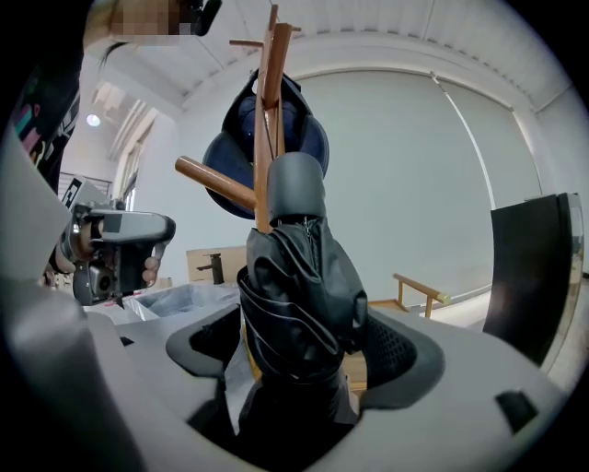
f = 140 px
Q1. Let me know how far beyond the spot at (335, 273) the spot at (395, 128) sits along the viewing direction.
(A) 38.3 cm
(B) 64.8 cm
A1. B

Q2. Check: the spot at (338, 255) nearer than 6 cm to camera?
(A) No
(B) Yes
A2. A

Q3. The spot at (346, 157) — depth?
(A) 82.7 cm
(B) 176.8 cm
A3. A

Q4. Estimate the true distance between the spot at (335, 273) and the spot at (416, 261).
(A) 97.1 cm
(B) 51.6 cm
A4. A

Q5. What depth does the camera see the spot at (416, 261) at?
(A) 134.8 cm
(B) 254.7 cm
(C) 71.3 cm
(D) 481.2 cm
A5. C

